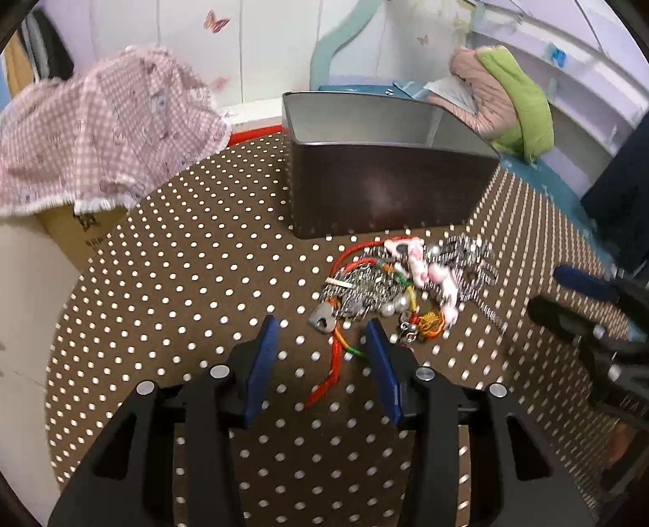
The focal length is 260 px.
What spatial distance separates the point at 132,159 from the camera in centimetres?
46.4

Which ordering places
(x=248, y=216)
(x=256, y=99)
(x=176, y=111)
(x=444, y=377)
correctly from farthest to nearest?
1. (x=256, y=99)
2. (x=176, y=111)
3. (x=248, y=216)
4. (x=444, y=377)

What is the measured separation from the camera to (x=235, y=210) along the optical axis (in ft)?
0.586

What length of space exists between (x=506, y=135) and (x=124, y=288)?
1395 mm

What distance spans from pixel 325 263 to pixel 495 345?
121 millimetres

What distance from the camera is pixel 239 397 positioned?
6.8 cm

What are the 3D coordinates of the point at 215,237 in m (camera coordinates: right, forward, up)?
(-0.074, 0.162, 0.017)

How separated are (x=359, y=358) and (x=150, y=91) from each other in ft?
3.239

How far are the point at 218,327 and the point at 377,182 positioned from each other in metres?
0.120

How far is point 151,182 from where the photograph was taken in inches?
21.30

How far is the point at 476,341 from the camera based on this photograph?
13.0 centimetres

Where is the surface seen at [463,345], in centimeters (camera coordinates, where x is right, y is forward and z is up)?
(8.0, 12.8, -4.8)

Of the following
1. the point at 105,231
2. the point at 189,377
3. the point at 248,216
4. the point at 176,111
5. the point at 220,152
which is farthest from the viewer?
the point at 176,111

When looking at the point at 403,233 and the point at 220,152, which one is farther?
the point at 220,152

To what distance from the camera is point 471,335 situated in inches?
5.20

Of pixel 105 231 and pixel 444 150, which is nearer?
pixel 444 150

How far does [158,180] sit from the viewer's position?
660mm

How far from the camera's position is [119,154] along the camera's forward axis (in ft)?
1.407

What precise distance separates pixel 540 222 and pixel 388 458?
27.7 cm

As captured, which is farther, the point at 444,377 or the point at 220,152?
the point at 220,152

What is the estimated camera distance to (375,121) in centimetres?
19.8

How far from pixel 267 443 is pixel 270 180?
187 mm

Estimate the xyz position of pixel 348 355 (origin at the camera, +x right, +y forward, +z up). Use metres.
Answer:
(0.012, 0.123, -0.046)
